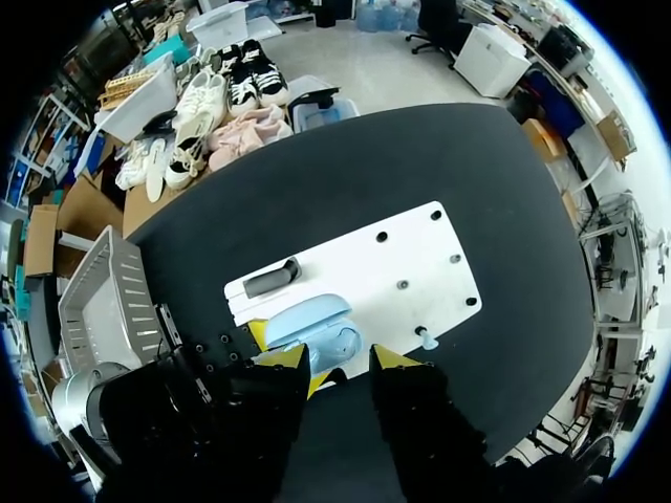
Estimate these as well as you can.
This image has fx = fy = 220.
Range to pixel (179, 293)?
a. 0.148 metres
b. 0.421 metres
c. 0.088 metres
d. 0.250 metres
d.
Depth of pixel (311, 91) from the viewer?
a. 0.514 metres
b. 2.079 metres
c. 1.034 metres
c.
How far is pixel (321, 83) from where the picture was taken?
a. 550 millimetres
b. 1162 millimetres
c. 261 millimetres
b.
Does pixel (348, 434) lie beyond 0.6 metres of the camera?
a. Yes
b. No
b.
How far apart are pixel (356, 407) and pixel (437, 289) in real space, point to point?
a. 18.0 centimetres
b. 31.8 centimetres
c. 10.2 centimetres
a.
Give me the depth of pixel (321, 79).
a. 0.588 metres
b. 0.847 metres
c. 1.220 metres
c.
